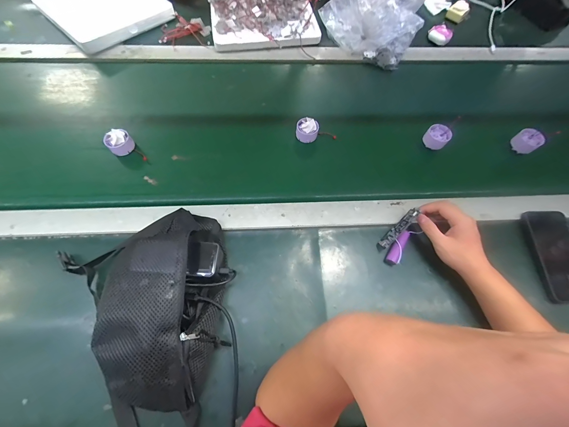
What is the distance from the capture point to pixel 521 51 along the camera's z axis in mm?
676

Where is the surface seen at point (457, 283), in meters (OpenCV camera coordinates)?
(0.296, 0.120, 0.432)

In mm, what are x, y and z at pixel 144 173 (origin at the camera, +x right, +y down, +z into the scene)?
(-278, -80, 501)

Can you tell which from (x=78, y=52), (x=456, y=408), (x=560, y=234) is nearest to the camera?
(x=456, y=408)

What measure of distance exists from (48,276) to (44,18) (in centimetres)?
71.0

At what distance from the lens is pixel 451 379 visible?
0.099 m

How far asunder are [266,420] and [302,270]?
0.216 meters

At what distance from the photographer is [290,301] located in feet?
1.364

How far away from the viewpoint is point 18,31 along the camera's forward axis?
2.116 ft

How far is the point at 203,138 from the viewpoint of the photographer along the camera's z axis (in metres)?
0.529

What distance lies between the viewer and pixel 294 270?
0.433 metres

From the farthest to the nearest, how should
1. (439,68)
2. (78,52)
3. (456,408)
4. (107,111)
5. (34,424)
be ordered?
(439,68) > (78,52) > (107,111) > (34,424) > (456,408)

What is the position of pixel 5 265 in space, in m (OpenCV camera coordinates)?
(-0.460, 0.086, 0.414)

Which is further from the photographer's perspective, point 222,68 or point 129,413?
point 222,68

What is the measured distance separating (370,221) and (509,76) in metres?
0.694

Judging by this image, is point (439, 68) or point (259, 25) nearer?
point (259, 25)

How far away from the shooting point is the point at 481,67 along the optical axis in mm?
693

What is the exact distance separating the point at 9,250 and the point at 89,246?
0.125 meters

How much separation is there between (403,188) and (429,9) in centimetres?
56.1

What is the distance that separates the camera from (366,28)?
55.4cm

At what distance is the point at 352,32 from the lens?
0.605 meters

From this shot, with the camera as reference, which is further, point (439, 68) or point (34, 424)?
point (439, 68)

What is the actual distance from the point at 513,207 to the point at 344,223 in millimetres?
326
